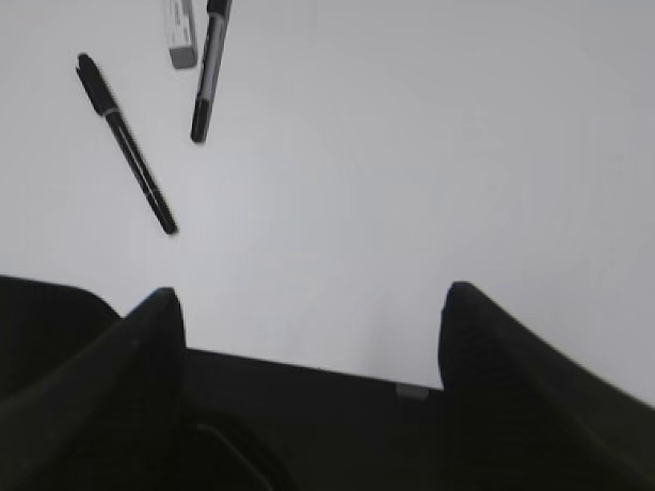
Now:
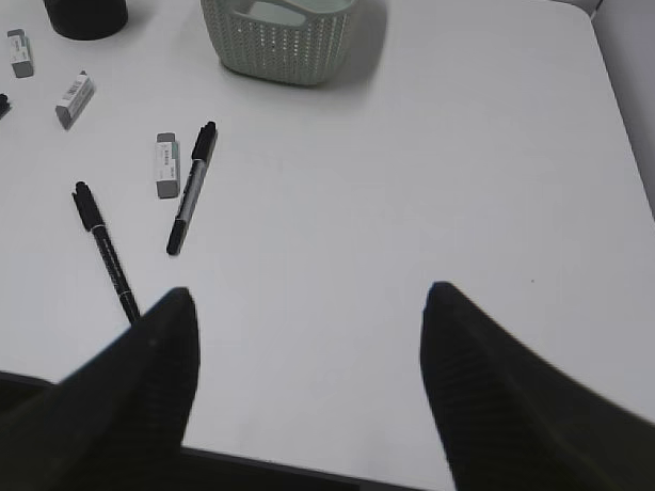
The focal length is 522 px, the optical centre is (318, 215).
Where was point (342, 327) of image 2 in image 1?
[397, 221]
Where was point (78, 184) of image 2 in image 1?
[81, 57]
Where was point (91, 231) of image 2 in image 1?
[103, 117]
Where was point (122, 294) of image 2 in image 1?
[148, 193]
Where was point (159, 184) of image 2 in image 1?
[172, 51]
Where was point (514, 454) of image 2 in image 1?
on the gripper
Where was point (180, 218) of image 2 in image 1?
[202, 96]
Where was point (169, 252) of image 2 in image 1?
[194, 140]
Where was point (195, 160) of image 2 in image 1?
[212, 15]
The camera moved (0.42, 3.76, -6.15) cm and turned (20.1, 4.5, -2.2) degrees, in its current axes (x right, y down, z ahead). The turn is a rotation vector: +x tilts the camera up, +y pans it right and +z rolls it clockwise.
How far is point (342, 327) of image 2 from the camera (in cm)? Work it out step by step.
In image 1: (397, 221)
Lens distortion: small
With the camera's turn undone = (397, 221) rotated by (-20.1, -4.5, 2.2) degrees = (355, 414)
Parallax in y = 414 − 327 = 87 px
Pixels from centre = 414 − 215 = 199 px
Depth = (focal length × move down − pixels from centre × move ahead) / parallax = (522 × 3.76 − 199 × (-6.15)) / 87 = (1962.72 − (-1223.85)) / 87 = 3186.57 / 87 = 36.6 cm
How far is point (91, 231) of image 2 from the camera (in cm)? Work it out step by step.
In image 1: (103, 117)
Lens distortion: small
With the camera's turn undone = (103, 117) rotated by (-20.1, -4.5, 2.2) degrees = (55, 293)
Parallax in y = 293 − 231 = 62 px
Pixels from centre = 293 − 215 = 78 px
Depth = (focal length × move down − pixels from centre × move ahead) / parallax = (522 × 3.76 − 78 × (-6.15)) / 62 = (1962.72 − (-479.7)) / 62 = 2442.42 / 62 = 39.4 cm
